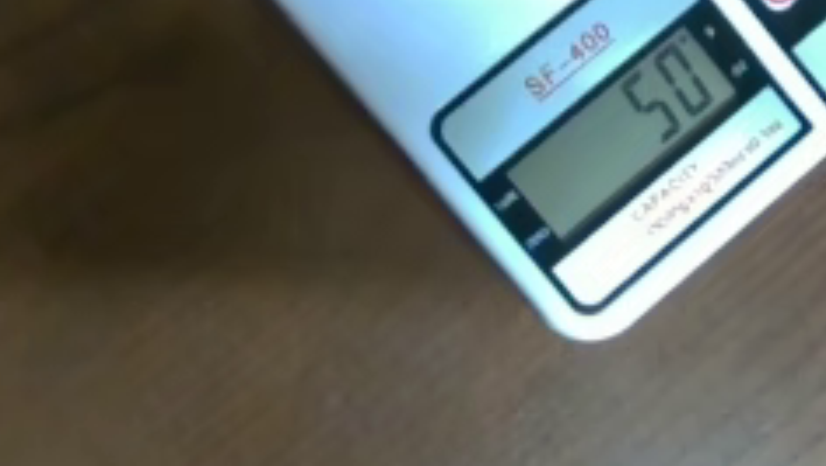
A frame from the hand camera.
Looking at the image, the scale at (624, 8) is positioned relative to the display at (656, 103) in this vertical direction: up.
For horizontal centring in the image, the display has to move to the left.
